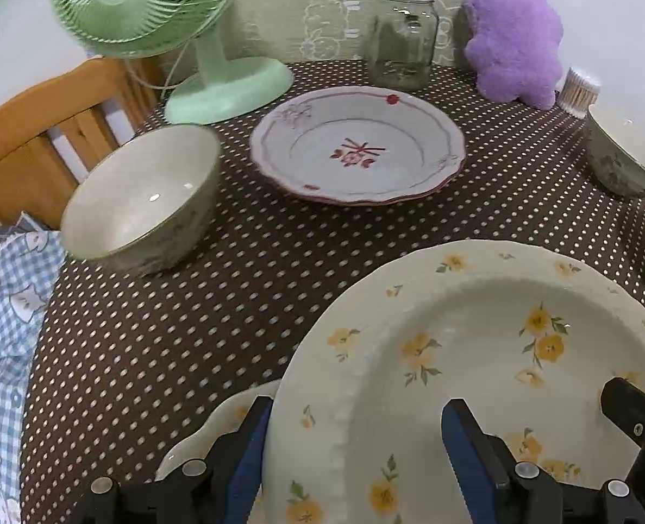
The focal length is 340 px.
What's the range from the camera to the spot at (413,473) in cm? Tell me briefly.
About 10.2 cm from the camera.
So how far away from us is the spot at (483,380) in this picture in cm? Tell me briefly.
It's about 12.6 cm away.
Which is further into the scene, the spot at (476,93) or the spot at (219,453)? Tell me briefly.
My answer is the spot at (476,93).
